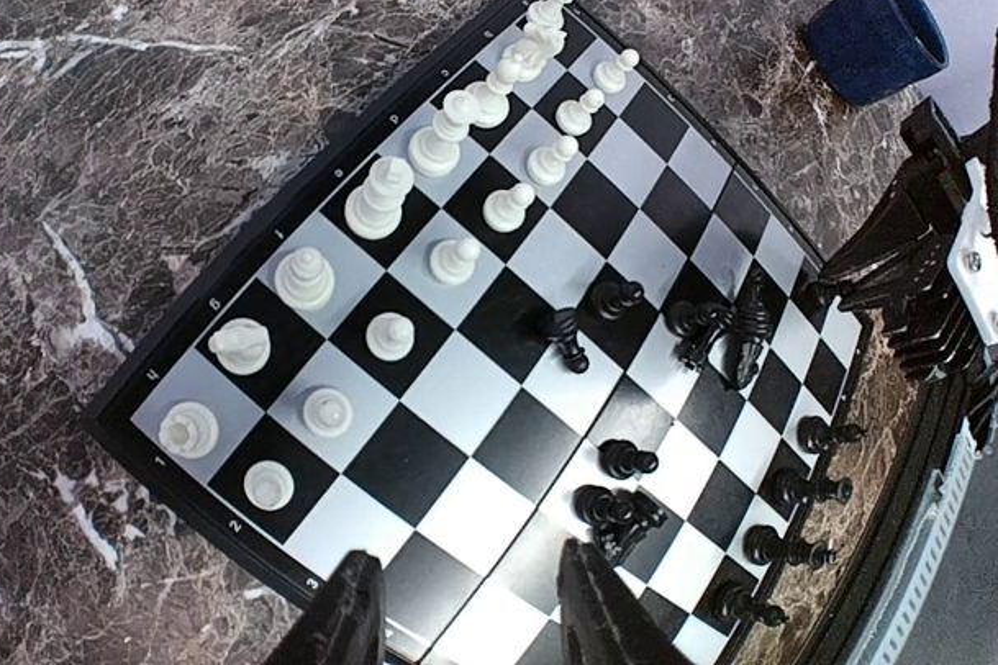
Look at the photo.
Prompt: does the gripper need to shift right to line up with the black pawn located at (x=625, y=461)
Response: Yes

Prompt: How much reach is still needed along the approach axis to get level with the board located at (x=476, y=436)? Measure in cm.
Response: ~8.8 centimetres

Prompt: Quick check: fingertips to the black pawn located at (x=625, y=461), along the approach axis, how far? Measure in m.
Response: ~0.088 metres

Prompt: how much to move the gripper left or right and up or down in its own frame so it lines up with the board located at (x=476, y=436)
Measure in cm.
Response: Right by 0.3 centimetres, down by 4.2 centimetres

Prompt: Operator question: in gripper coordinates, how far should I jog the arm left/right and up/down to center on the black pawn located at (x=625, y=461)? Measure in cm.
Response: Right by 5.8 centimetres, down by 5.5 centimetres

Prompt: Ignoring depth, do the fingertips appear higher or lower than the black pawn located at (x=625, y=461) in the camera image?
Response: Lower

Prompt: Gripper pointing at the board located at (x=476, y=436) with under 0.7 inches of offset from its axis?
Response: No

